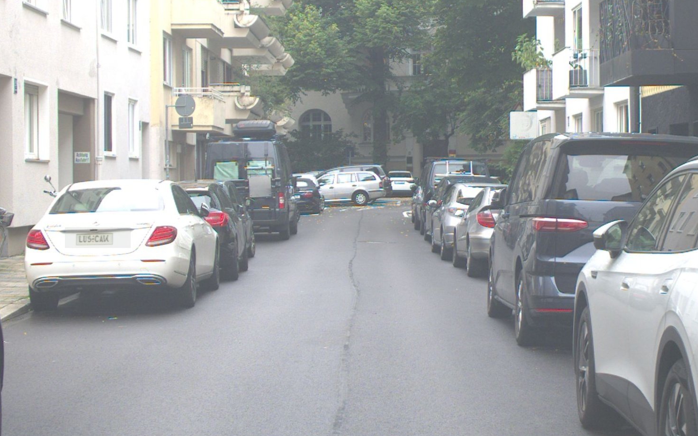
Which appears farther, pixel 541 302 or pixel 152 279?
pixel 152 279

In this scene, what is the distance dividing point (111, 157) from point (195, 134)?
12135mm

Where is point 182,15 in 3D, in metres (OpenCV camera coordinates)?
(-4.70, -5.68, 45.80)

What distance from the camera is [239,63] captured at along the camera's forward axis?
202 feet

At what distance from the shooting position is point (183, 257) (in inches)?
696

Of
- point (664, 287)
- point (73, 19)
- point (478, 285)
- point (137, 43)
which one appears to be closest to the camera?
point (664, 287)

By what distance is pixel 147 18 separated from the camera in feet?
136

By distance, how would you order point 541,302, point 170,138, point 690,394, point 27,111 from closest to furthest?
point 690,394, point 541,302, point 27,111, point 170,138

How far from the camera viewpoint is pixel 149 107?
4197cm

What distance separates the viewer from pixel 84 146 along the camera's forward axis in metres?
35.9

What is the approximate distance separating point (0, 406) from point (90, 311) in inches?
407

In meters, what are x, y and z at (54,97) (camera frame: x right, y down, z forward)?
(-5.64, -2.30, 31.13)

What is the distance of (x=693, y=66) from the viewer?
23947mm

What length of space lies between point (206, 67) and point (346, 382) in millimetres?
40429

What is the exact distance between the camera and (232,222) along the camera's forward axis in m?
23.0

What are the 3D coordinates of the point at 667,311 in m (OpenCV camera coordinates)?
(1.44, 0.42, 7.32)

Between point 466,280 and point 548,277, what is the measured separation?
10.6 meters

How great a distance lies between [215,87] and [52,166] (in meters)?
16.8

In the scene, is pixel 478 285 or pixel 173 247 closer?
pixel 173 247

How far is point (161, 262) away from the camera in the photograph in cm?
1756

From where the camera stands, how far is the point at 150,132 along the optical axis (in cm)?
4197

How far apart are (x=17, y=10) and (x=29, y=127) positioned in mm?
2083

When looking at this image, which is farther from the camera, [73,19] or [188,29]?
[188,29]
